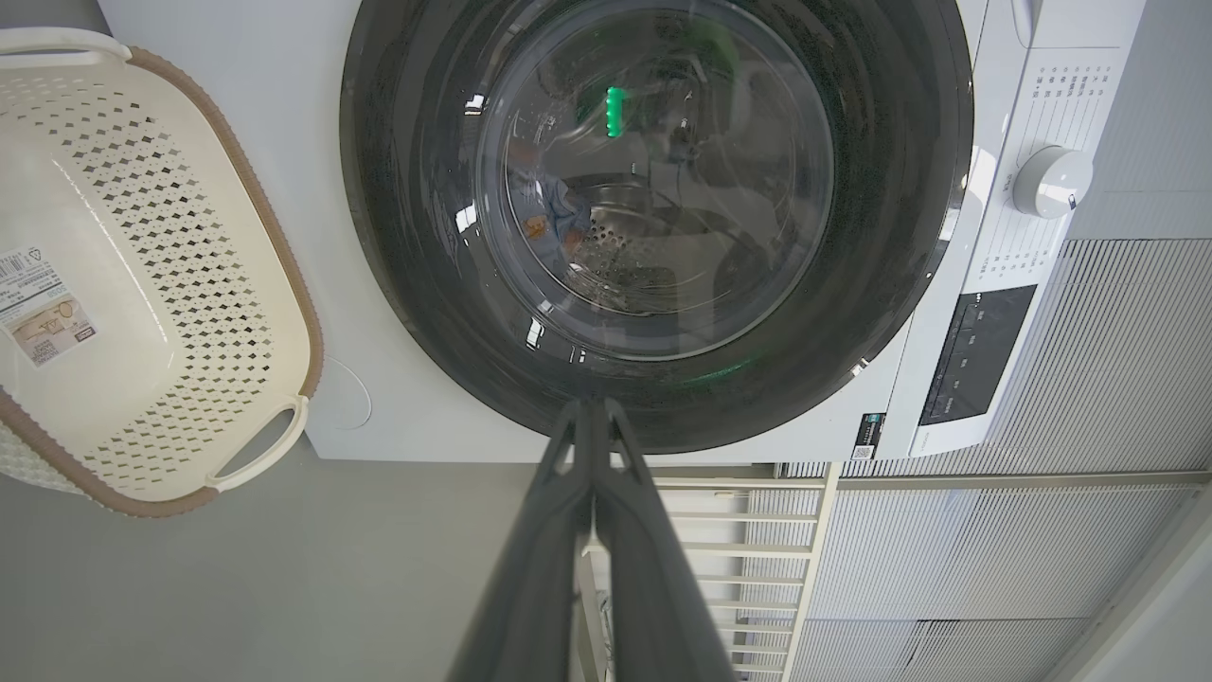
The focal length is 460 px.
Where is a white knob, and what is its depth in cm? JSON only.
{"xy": [1058, 171], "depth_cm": 31.6}
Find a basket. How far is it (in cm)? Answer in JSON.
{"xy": [162, 353], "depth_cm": 41.2}
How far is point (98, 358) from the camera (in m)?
0.36
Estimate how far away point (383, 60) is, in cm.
31.4
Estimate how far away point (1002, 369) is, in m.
0.41
